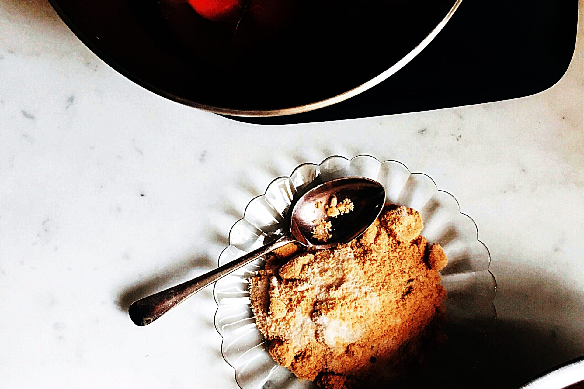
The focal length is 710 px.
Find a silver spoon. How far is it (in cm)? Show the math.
Location: (296, 232)
Opposite edges: (130, 316), (382, 187)
Span in pixels = √((382 − 130)² + (316 − 187)²) = 283 px
Actual span ≈ 14.7 cm
Depth = focal length × actual span ÷ span in pixels = 710 × 14.7 ÷ 283 = 36.9 cm
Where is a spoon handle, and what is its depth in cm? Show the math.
Location: (193, 286)
Opposite edges: (130, 318), (290, 237)
Span in pixels = √((290 − 130)² + (318 − 237)²) = 179 px
Actual span ≈ 9.1 cm
Depth = focal length × actual span ÷ span in pixels = 710 × 9.1 ÷ 179 = 36.1 cm
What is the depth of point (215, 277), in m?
0.360
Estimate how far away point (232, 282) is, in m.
0.375
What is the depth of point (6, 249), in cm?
37.8
